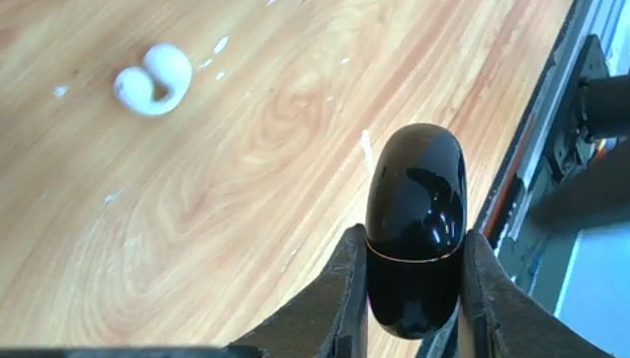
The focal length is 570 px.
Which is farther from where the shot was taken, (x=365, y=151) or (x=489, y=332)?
(x=365, y=151)

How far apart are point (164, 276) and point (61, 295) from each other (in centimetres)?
3.7

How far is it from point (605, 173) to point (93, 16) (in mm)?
184

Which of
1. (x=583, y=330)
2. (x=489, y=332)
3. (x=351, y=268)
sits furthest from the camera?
(x=583, y=330)

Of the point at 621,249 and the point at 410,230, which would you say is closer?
the point at 410,230

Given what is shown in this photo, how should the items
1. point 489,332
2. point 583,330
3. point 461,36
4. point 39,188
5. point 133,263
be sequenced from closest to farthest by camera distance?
1. point 489,332
2. point 39,188
3. point 133,263
4. point 461,36
5. point 583,330

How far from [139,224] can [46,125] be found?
4.7cm

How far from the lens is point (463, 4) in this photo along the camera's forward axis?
406mm

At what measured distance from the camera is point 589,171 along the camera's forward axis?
15.6 centimetres

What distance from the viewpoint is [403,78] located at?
0.350 m

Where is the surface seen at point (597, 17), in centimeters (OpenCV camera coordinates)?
(33.0, -19.0, 62.3)

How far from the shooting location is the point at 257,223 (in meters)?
0.268

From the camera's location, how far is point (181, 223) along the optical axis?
0.794 ft

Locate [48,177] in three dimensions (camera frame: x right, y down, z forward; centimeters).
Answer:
(-8.7, -0.1, 20.9)

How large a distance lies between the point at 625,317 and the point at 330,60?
0.552 meters

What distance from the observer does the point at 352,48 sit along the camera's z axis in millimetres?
318

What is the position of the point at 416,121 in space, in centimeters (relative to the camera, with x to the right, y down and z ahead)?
(6.5, -3.6, 35.7)

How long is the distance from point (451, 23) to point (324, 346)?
353 mm

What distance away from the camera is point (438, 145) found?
139mm

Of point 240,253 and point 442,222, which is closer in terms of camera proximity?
point 442,222

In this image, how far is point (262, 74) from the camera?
0.900 feet

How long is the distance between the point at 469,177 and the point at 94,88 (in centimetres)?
26.2

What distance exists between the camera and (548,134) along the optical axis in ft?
1.641
